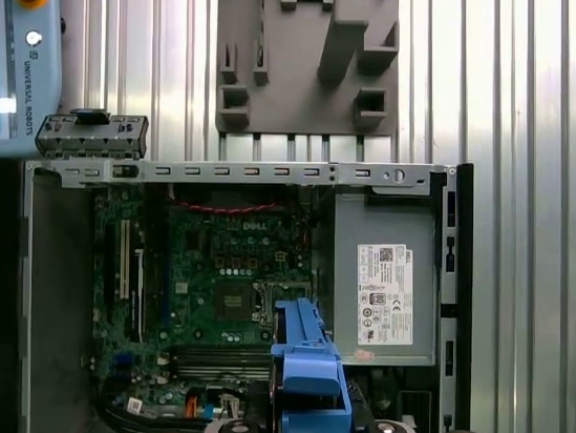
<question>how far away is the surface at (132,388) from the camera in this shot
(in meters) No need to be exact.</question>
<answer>0.44</answer>
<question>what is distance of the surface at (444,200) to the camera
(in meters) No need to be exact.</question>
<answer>0.31</answer>
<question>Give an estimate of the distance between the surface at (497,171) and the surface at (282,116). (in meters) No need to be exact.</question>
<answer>0.26</answer>
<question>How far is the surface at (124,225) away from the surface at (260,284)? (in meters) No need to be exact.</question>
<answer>0.16</answer>
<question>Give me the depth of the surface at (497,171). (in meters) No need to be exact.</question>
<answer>0.48</answer>
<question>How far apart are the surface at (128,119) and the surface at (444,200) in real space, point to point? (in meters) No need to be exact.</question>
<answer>0.27</answer>
